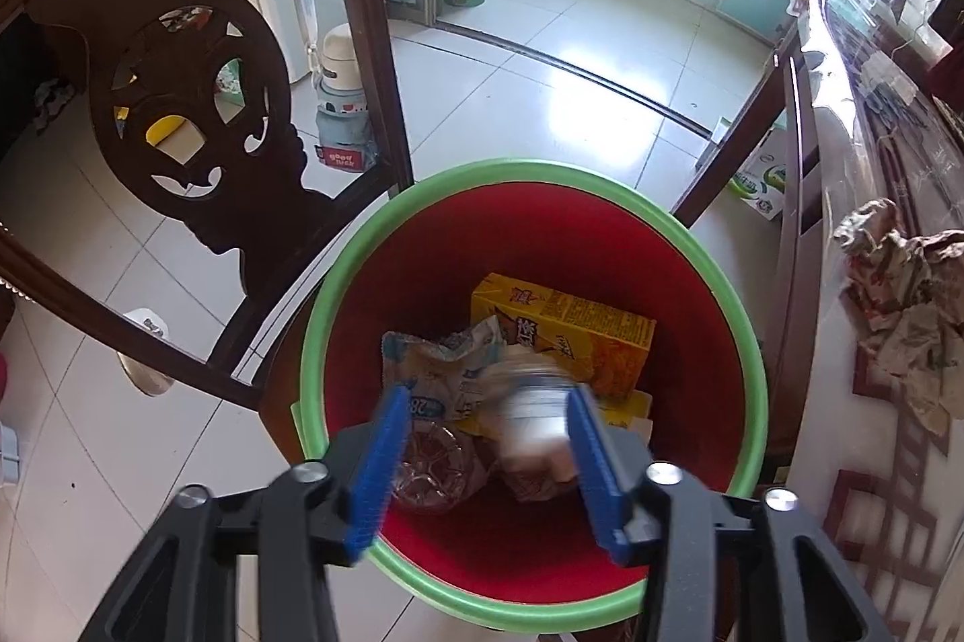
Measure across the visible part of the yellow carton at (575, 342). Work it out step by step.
Physical span ≈ 12.8 cm
Endpoints: (471, 309), (643, 364)
Span in pixels = √((643 - 471)² + (364 - 309)²) = 181 px
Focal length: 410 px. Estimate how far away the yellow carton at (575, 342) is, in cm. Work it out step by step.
Depth = focal length · physical span / span in pixels = 410 · 12.8 / 181 = 29.0 cm
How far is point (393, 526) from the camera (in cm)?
17.8
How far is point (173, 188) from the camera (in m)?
0.25
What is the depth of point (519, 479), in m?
0.29
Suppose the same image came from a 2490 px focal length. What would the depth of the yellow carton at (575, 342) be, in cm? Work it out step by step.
Depth = focal length · physical span / span in pixels = 2490 · 12.8 / 181 = 176.1 cm
